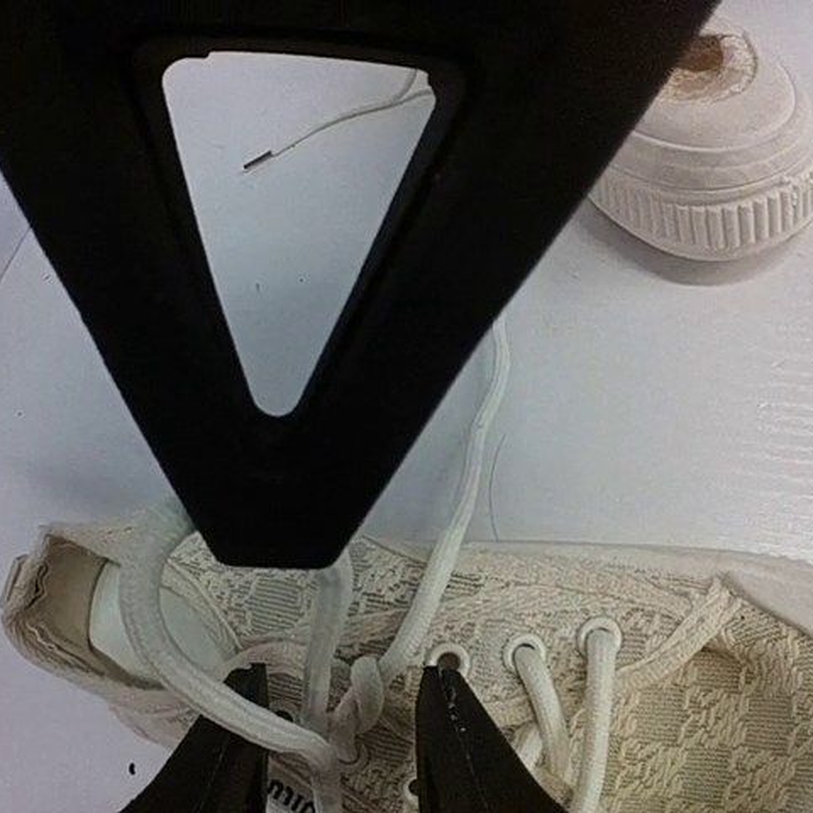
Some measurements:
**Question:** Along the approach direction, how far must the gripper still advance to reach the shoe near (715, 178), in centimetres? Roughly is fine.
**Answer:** I'd say 9 centimetres.

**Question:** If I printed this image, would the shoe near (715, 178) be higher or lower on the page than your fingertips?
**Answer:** The shoe near (715, 178) is higher in the image.

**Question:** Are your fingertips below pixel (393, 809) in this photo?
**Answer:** No.

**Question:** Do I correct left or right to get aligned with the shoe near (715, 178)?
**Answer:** I'm going with right.

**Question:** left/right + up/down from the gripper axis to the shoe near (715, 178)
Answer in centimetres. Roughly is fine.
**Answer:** Shift 11 centimetres to the right and 9 centimetres up.

